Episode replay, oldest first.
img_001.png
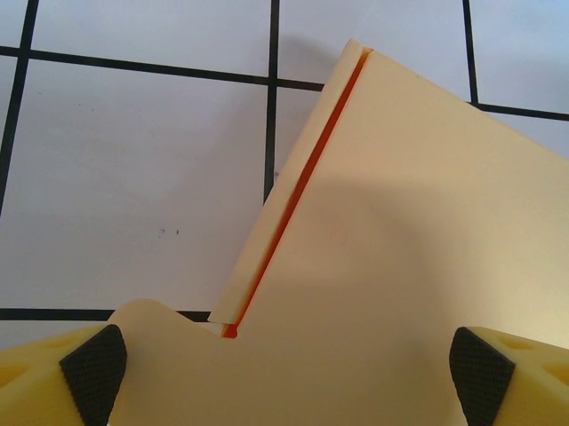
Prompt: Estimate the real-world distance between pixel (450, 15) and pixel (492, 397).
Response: 17.9 centimetres

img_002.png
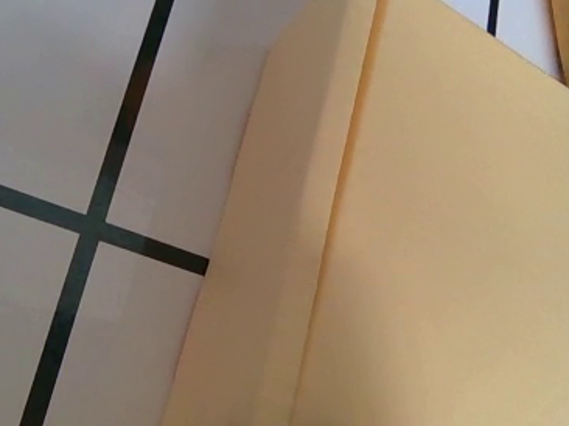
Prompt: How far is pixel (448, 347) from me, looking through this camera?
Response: 10.7 centimetres

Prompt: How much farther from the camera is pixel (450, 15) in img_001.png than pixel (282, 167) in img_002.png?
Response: 6.4 centimetres

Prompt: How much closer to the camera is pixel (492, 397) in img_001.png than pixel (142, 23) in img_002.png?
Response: 6.0 centimetres

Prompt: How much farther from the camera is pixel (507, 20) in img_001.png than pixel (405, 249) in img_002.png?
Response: 7.7 centimetres

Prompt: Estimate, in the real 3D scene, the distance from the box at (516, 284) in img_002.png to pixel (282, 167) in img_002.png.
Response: 5.0 centimetres

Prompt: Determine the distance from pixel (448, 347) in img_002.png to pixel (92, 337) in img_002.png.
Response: 6.6 centimetres

